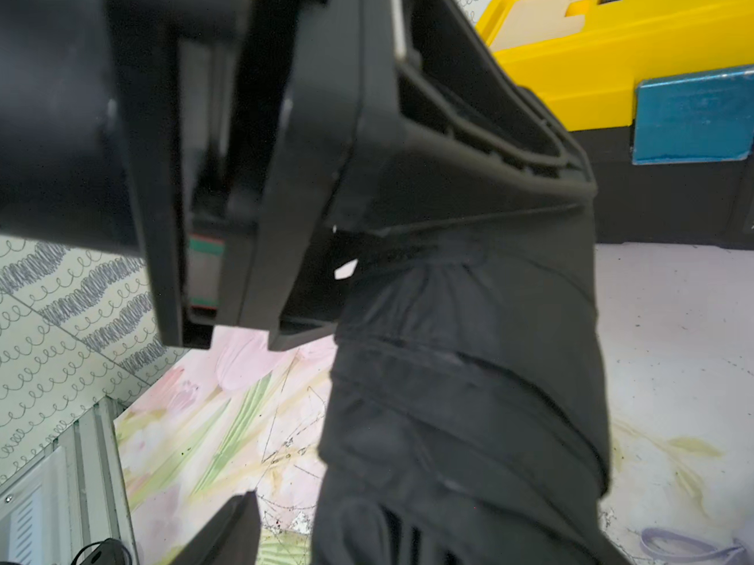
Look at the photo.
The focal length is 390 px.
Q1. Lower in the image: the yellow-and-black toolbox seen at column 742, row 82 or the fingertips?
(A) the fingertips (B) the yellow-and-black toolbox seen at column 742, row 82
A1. (A) the fingertips

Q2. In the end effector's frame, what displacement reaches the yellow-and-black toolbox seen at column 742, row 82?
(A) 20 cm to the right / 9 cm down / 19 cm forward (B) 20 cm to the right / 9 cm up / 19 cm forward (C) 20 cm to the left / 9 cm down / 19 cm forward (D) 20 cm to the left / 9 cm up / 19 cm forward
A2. (B) 20 cm to the right / 9 cm up / 19 cm forward

